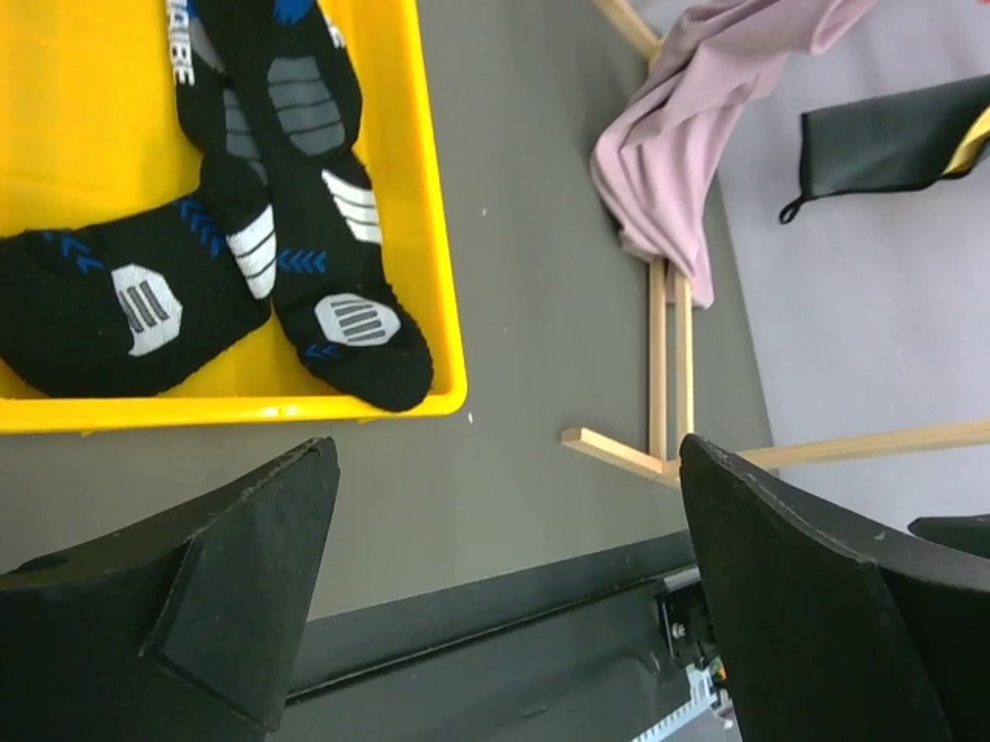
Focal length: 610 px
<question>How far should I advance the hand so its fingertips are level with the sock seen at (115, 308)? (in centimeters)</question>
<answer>12.1 cm</answer>
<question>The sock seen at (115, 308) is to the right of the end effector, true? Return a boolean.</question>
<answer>False</answer>
